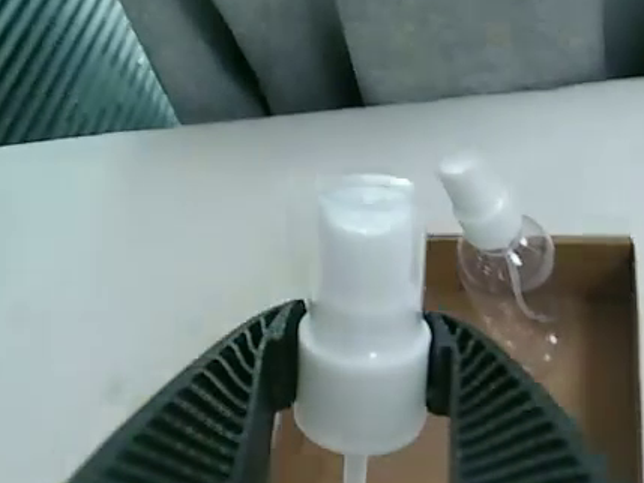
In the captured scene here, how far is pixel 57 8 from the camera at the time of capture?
102.6cm

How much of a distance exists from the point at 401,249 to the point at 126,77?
112.6cm

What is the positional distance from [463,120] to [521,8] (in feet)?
0.26

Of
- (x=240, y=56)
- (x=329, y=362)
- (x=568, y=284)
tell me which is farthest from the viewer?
(x=240, y=56)

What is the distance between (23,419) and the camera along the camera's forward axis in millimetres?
443

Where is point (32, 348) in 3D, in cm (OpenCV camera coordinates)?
(-19.1, 7.1, 47.1)

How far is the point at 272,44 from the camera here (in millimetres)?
505

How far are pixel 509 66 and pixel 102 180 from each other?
0.32 meters

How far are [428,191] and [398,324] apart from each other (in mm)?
301

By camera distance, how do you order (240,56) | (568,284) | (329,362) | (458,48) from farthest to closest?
(240,56)
(458,48)
(568,284)
(329,362)

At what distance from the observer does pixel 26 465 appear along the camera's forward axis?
16.69 inches

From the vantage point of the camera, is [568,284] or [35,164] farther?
[35,164]

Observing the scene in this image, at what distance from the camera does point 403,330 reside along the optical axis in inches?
4.78

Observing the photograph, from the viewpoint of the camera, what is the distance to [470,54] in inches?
16.50

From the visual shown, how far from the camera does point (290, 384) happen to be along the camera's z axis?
128mm

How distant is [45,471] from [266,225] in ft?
0.63

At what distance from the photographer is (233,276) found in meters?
0.44

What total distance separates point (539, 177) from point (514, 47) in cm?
8.6

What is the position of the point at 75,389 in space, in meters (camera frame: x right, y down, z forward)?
(-0.152, 0.091, 0.439)

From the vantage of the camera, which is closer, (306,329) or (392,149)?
(306,329)

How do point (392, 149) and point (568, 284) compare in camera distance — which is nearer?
point (568, 284)

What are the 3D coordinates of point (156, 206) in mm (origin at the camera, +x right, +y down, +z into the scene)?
(-118, -26, 497)

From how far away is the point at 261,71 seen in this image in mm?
536
